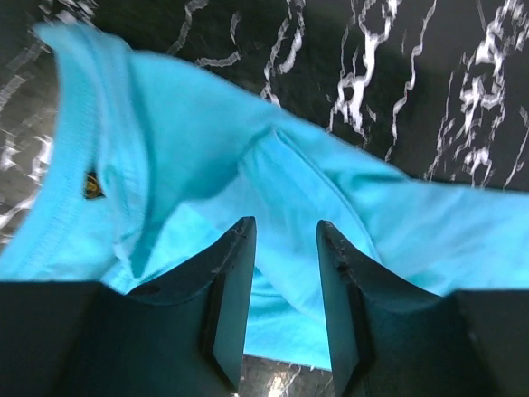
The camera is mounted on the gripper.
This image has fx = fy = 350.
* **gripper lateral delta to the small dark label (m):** 0.111 to the left
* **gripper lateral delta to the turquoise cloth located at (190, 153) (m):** 0.059 to the left
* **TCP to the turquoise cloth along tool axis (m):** 0.068
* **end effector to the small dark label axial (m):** 0.043
